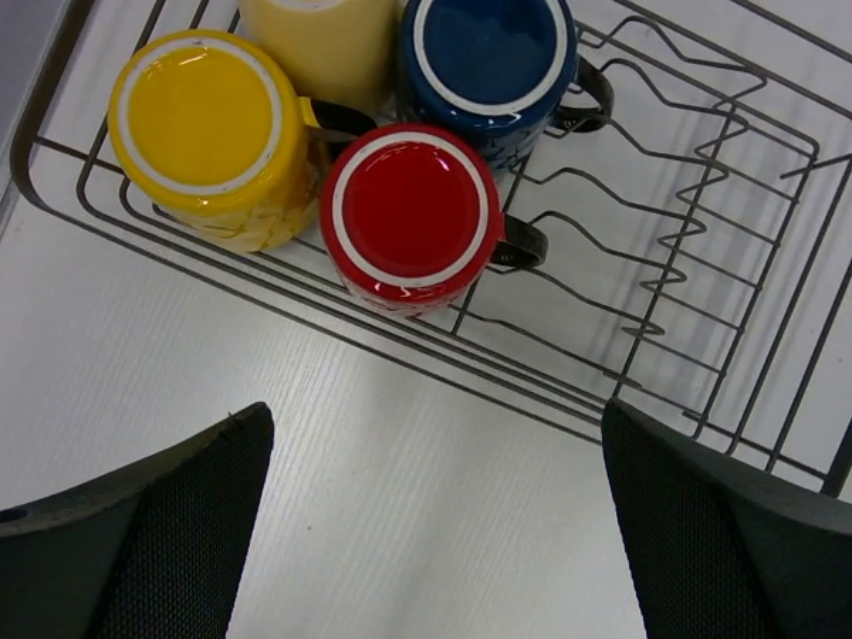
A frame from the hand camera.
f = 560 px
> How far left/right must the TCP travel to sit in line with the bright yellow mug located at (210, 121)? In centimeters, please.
9.7 centimeters to the left.
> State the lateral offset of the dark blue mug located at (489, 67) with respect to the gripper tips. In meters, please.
0.025 meters to the right, more or less.
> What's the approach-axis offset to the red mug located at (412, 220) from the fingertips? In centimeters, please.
Around 11.9 centimeters to go.
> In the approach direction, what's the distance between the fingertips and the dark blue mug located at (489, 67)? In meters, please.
Approximately 0.175 meters.
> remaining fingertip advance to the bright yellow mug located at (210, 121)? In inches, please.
Estimated 5.8 inches.
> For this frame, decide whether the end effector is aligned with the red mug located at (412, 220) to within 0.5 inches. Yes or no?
no
